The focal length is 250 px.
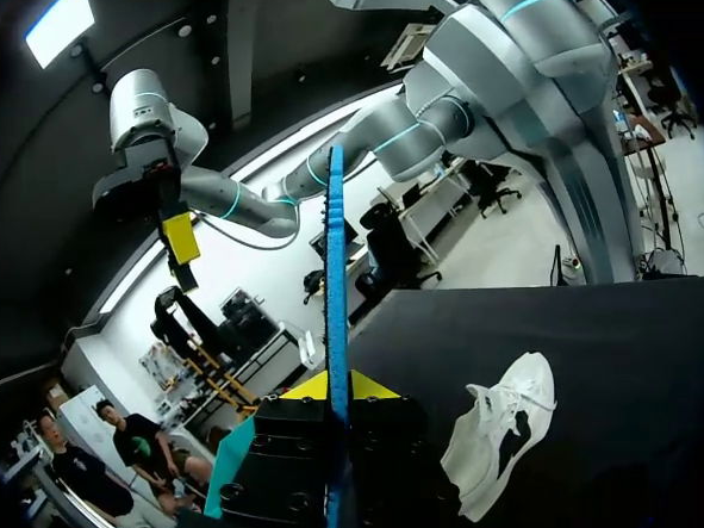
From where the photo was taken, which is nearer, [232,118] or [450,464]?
[450,464]

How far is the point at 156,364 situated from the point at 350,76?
5.292 m

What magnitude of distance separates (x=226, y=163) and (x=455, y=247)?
3097mm

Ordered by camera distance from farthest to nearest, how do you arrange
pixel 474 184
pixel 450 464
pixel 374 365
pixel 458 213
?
pixel 458 213, pixel 474 184, pixel 374 365, pixel 450 464

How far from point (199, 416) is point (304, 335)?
1970mm

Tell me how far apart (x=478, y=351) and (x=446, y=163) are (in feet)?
13.900

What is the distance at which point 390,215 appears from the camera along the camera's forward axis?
232.0 centimetres

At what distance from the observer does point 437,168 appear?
153.05 inches

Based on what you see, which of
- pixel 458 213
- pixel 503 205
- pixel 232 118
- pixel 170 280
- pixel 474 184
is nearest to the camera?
pixel 232 118

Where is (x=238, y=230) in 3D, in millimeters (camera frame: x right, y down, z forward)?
(-1465, -446, 3024)

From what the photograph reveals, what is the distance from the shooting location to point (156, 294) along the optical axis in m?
2.592

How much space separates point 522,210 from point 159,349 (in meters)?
4.904

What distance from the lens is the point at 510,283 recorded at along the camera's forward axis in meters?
1.650

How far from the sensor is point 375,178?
3.748 meters

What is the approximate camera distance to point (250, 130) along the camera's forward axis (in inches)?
111.07

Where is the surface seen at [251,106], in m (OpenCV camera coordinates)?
(-1.350, -2.197, 2.788)

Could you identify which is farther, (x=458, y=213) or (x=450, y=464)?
(x=458, y=213)

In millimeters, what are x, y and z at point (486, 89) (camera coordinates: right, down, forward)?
(275, -355, 365)

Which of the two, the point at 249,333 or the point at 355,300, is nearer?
the point at 249,333

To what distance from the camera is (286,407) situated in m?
0.070

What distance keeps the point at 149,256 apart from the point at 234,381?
183.6 centimetres

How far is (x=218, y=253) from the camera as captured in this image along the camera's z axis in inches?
115.11

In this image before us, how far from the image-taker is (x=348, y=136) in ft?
1.545
